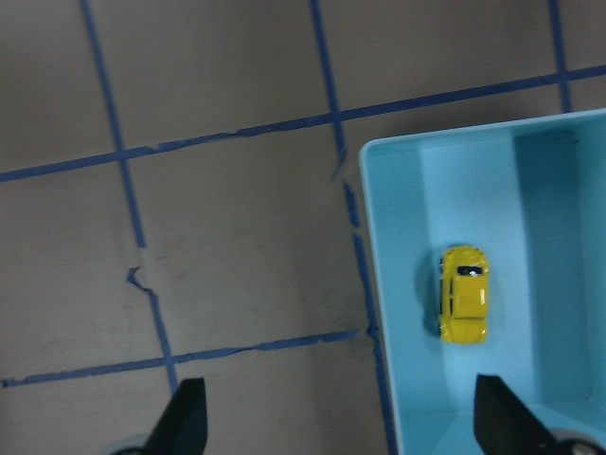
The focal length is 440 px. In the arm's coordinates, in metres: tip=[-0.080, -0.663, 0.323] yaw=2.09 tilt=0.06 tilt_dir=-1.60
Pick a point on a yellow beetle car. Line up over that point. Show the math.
Yellow beetle car: pixel (466, 267)
Going straight down, the gripper lands at: (333, 262)
Gap right in the picture ≈ 0.135 m
Gap up in the picture ≈ -0.002 m
Picture right, in the arm's axes = (cos(yaw), sin(yaw)) = (cos(2.09), sin(2.09)) = (-0.496, 0.868)
Picture up, in the arm's axes = (-sin(yaw), cos(yaw)) = (-0.868, -0.496)
Move = gap right * picture right + gap up * picture up = 0.135 * (-0.496, 0.868) + (-0.002) * (-0.868, -0.496) = (-0.065, 0.118) m
Goal = tip + move = (-0.080, -0.663) + (-0.065, 0.118) = (-0.145, -0.545) m
Distance to move = sqrt((-0.065)^2 + 0.118^2) = 0.135 m
Lined up already (within 0.02 m)? 0.135 >= 0.02, so no
